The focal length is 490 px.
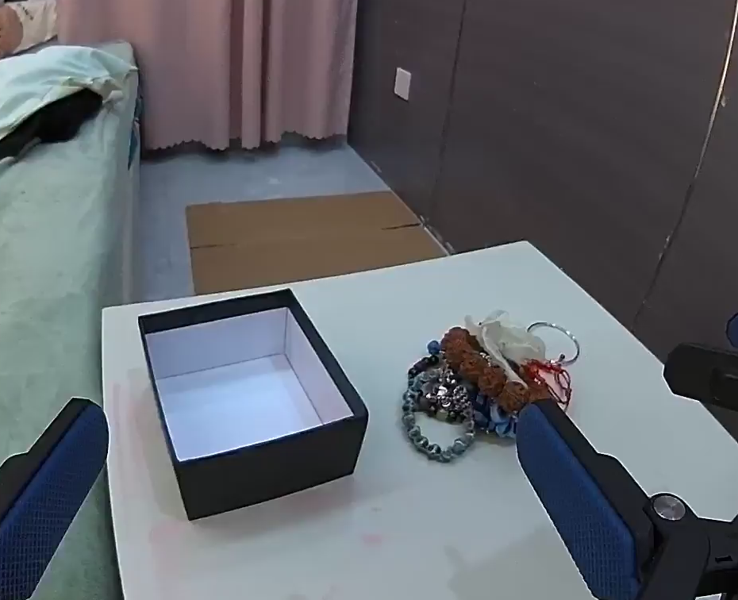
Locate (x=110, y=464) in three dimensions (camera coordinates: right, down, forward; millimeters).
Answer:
(-152, 104, 255)

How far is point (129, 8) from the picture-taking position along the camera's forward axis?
124.3 centimetres

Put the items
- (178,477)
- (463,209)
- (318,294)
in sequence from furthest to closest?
(463,209)
(318,294)
(178,477)

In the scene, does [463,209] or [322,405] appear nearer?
[322,405]

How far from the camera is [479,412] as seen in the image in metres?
0.315

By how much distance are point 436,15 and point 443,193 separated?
50.3 cm

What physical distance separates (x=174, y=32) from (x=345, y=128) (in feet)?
2.463

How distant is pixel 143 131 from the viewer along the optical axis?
151.0 cm

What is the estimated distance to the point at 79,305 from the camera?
1.203 ft

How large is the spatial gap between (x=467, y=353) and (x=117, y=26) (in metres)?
1.600

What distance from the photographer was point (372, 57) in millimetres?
1572

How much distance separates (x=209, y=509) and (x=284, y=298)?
145mm

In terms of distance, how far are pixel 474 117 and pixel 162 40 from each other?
1046 mm

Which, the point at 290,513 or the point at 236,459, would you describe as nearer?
the point at 236,459

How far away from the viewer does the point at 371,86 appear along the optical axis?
5.315 feet

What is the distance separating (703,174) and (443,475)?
0.633 metres

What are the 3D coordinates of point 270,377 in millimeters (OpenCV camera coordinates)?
(-67, 55, 334)

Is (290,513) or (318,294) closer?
(290,513)

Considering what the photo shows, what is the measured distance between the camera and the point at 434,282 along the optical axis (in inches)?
17.91

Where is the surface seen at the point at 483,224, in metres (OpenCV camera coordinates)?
(0.285, -0.182, 1.177)

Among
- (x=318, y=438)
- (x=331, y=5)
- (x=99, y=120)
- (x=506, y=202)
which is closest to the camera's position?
(x=318, y=438)

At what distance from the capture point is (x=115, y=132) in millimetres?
723

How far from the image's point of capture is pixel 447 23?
44.79 inches
